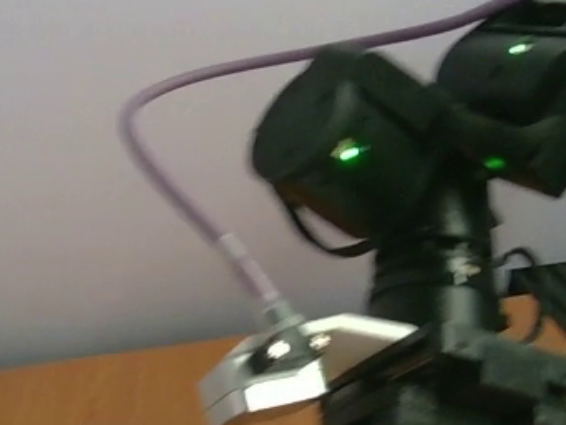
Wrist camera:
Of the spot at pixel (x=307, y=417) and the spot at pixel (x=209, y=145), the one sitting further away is the spot at pixel (x=209, y=145).
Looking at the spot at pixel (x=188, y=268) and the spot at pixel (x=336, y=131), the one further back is the spot at pixel (x=188, y=268).
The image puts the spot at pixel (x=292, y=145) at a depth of 277 millimetres.
